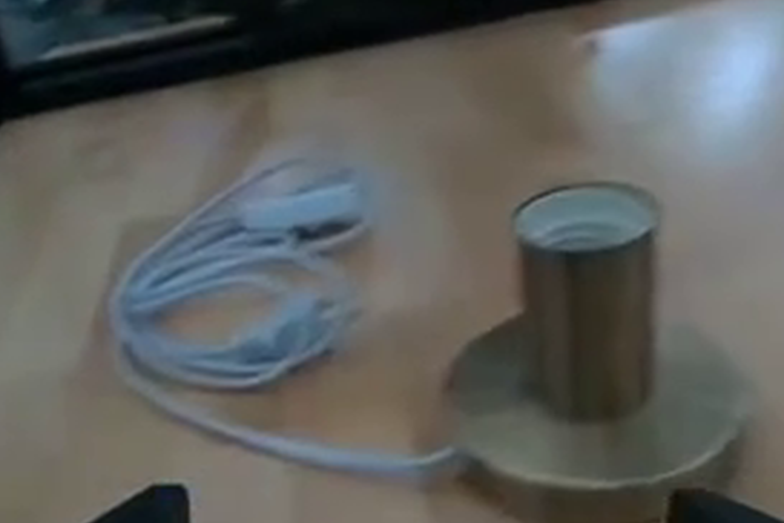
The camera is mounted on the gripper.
**If you measured the brass socket at column 598, row 366 with a tape, what would you get along its longest side in centimetres? Tell me briefly.**
7.1 cm.

**the brass socket at column 598, row 366, width
(in centimetres) Tell me briefly.**
Looks like 3.8 cm.

